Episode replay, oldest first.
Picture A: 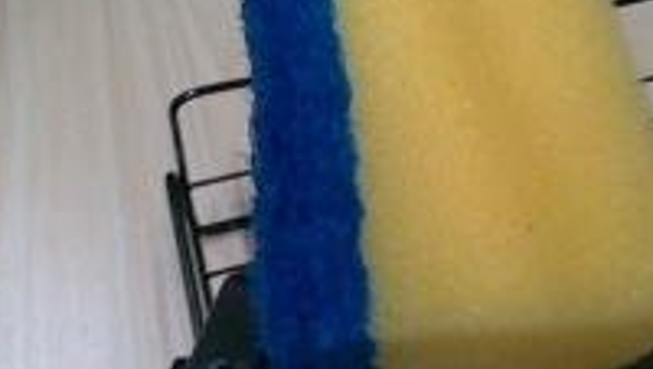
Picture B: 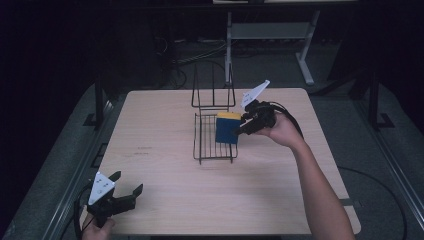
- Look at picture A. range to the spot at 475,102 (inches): 2
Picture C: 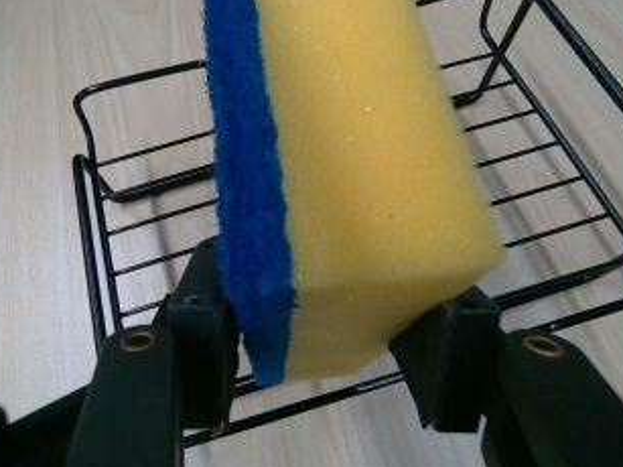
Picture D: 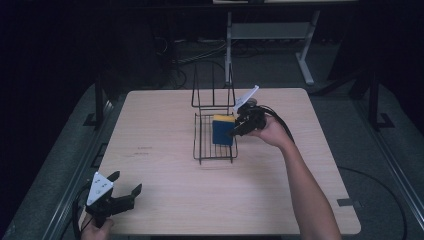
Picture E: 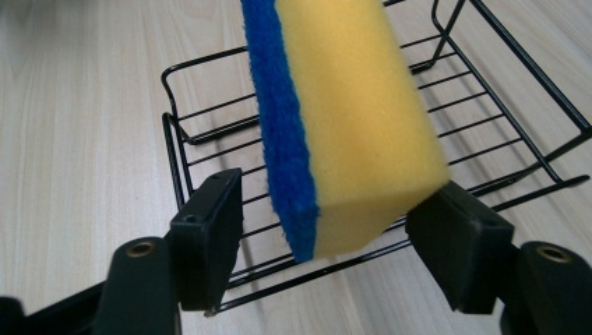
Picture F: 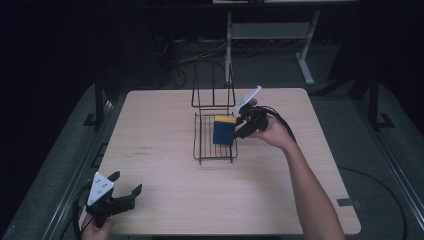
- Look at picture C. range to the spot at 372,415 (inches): 7
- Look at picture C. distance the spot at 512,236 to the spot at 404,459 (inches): 4
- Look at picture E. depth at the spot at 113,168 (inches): 9
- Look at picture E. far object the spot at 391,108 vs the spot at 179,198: spot at 179,198
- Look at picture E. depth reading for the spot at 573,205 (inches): 8
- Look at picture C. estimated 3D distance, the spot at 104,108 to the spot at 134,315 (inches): 5
